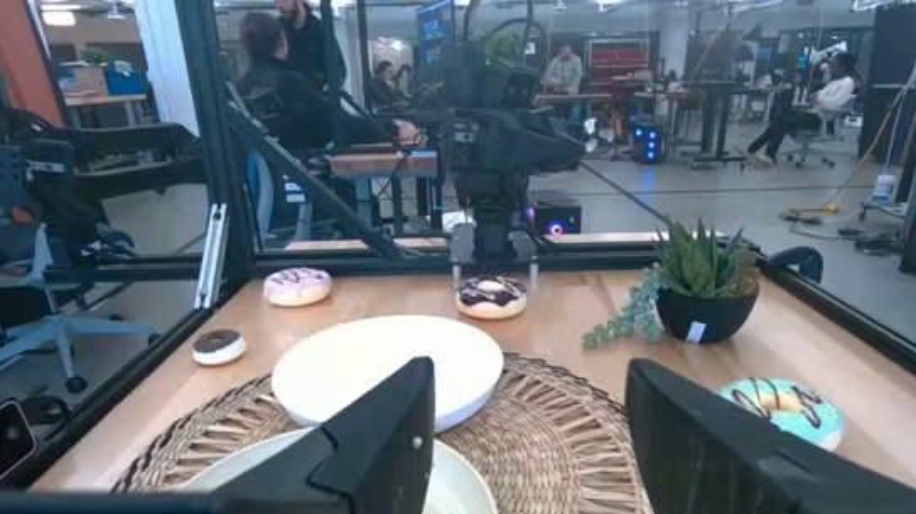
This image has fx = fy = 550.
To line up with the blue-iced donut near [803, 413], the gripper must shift right.
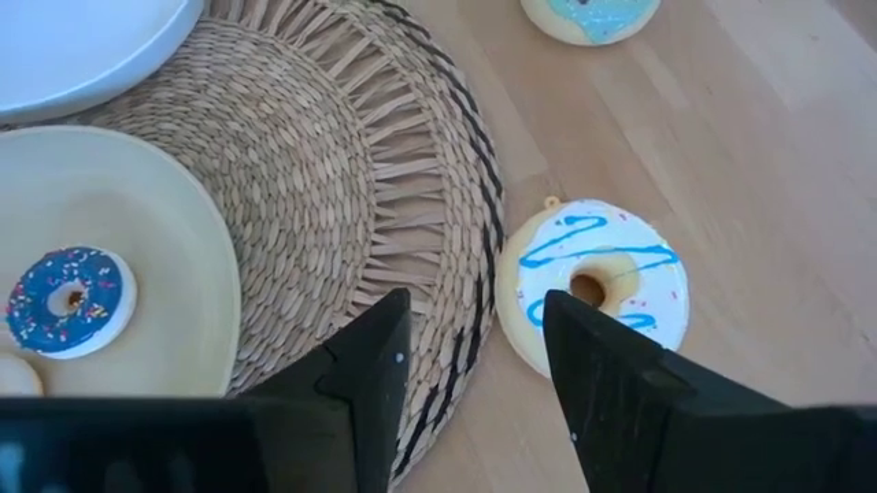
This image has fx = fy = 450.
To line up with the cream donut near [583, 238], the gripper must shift right.
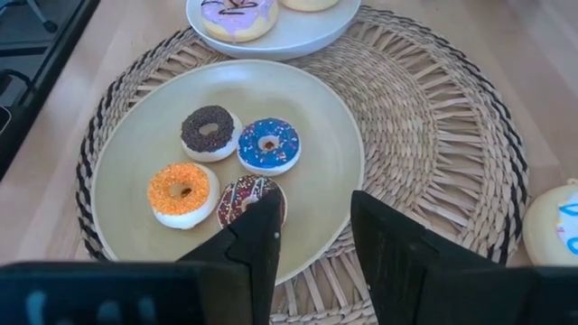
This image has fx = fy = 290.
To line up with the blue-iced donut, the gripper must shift left.
